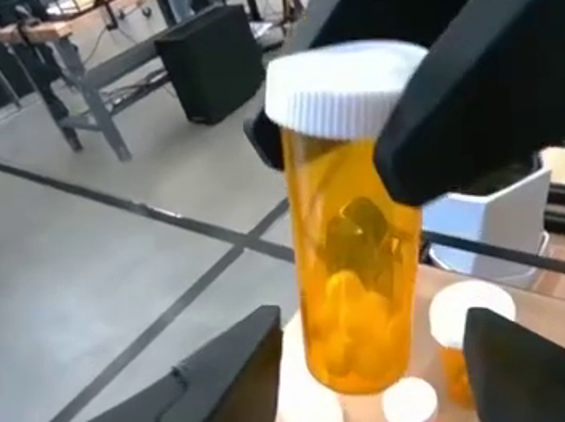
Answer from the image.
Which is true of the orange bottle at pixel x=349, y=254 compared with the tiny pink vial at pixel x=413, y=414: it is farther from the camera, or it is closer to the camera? closer
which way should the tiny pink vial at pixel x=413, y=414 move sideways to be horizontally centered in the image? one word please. left
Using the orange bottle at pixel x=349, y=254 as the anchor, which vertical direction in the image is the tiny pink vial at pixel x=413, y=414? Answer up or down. down
